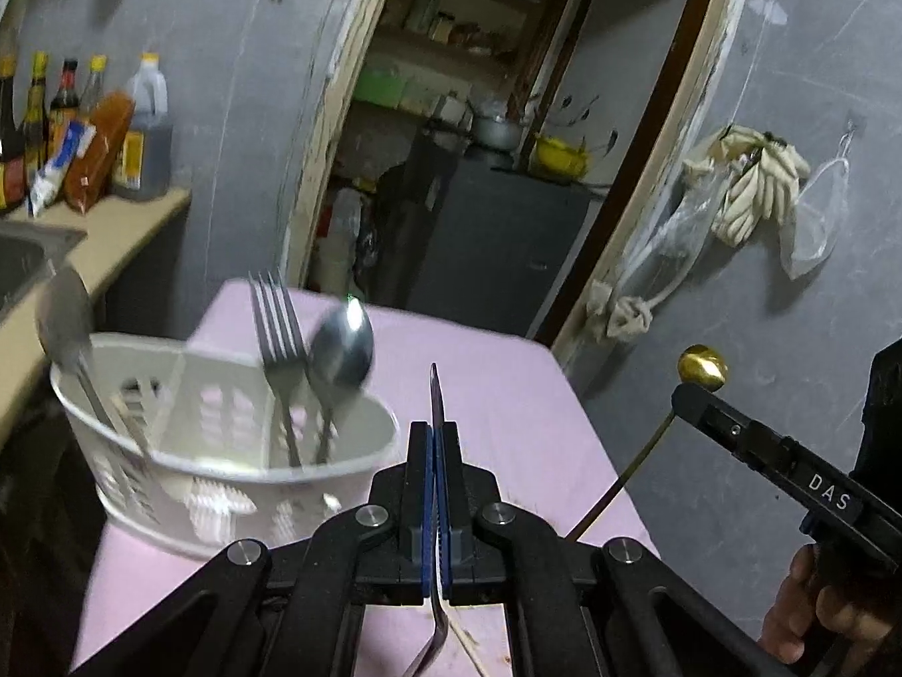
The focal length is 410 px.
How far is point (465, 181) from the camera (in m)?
1.089
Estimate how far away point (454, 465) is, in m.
0.096
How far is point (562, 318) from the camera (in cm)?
106.0
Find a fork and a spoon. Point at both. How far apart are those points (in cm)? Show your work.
Fork: at (284, 356), depth ≈ 20.7 cm
Spoon: at (343, 343), depth ≈ 21.6 cm
Difference in the image plane ≈ 3.2 cm
Depth difference = 21.6 - 20.7 = 0.9 cm
Straight-line distance = √(difference in the image plane² + depth difference²) = √(3.2² + 0.9²) = 3.3 cm
